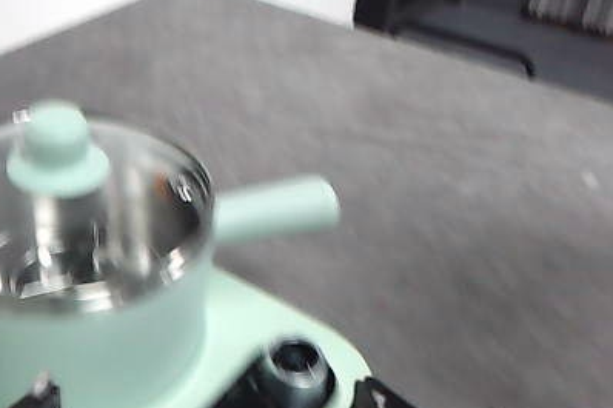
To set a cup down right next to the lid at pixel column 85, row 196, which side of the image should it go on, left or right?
left
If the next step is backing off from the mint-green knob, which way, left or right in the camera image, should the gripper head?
right
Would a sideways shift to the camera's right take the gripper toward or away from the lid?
away from
